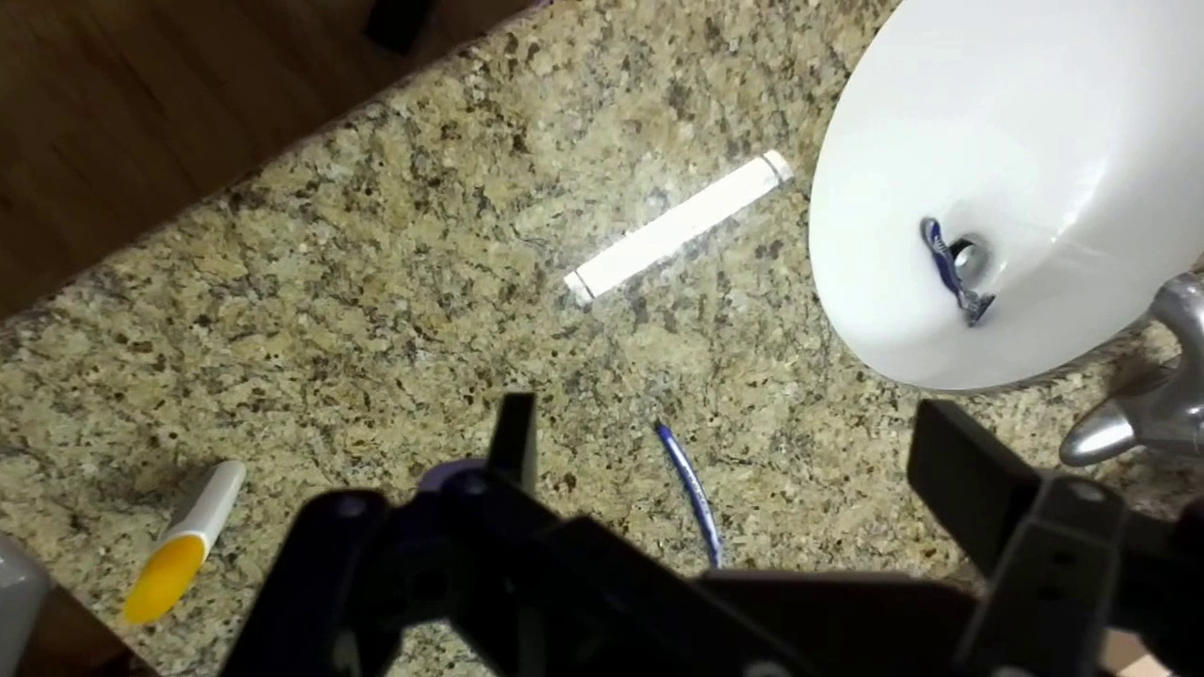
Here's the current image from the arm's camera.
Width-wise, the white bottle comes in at 1.0 inches.
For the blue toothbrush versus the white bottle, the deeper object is the blue toothbrush.
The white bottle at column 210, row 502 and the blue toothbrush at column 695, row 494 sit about 12.5 inches from each other.
